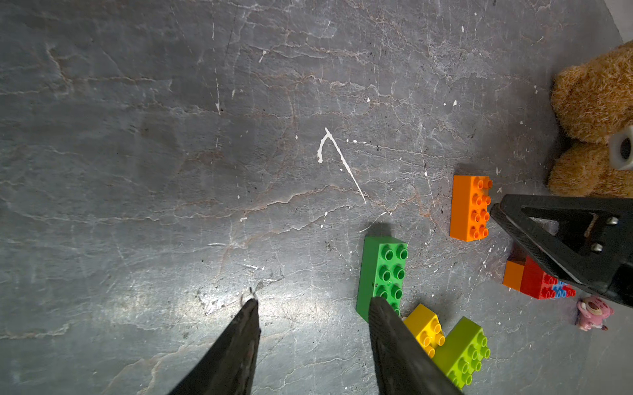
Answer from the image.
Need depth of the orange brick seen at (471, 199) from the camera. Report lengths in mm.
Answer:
224 mm
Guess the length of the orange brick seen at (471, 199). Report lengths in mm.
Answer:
63 mm
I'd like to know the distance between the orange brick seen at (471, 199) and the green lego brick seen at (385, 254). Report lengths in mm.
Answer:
120 mm
